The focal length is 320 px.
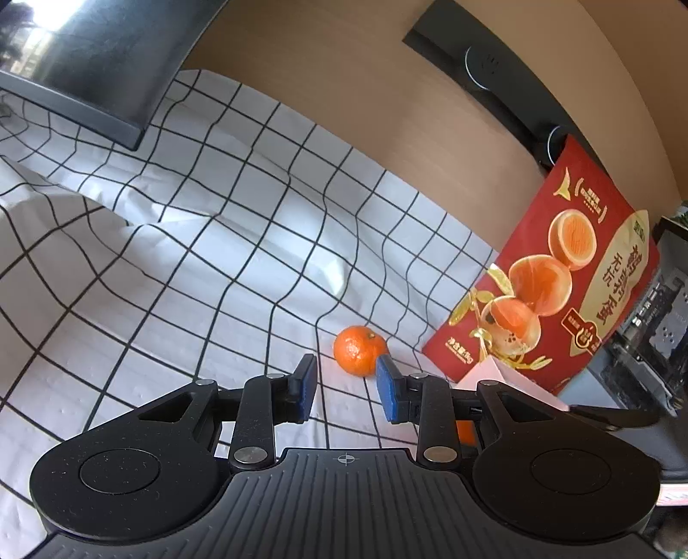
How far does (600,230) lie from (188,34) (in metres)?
0.477

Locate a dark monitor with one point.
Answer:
(86, 65)

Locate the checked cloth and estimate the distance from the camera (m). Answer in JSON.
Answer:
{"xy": [215, 258], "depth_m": 0.256}

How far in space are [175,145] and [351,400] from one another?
284 millimetres

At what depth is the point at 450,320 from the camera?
389mm

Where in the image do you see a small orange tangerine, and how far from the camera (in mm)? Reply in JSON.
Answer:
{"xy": [359, 349], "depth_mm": 267}

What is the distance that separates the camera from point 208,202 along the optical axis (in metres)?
0.279

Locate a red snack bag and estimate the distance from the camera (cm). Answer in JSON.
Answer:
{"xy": [572, 275], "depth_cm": 32.7}

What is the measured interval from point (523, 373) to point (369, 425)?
248 mm

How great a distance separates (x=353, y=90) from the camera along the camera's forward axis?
12.07 inches

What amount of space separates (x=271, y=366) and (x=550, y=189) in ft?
1.176

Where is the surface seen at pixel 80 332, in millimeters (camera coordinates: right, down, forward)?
(-160, 29, 144)

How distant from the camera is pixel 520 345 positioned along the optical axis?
0.354 metres

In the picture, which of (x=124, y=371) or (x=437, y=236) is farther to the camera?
(x=437, y=236)

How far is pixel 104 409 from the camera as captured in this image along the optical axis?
0.123 m

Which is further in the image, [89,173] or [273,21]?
[273,21]

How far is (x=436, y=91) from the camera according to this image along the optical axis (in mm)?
314

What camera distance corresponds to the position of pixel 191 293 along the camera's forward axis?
9.58 inches

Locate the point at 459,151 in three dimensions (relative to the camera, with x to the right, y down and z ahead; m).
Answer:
(0.140, -0.161, 0.350)

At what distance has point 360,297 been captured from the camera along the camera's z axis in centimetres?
33.5

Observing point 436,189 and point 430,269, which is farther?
point 430,269
